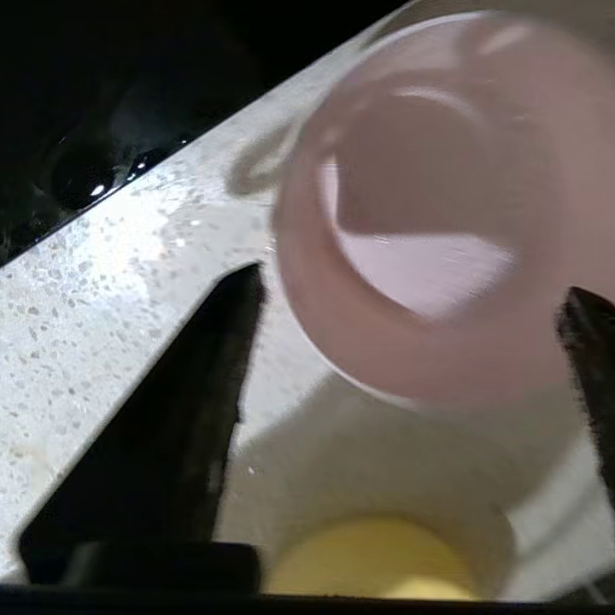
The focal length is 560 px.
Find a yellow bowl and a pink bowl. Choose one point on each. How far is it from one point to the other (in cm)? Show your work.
Yellow bowl: pixel (368, 560), depth ≈ 25.5 cm
Pink bowl: pixel (471, 206), depth ≈ 21.3 cm
Difference across the image ≈ 16.0 cm
Depth difference = 25.5 - 21.3 = 4.2 cm
Total distance = √(difference across the image² + depth difference²) = √(16.0² + 4.2²) = 16.5 cm
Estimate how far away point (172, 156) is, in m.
0.192
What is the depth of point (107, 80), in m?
0.180
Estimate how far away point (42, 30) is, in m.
0.172
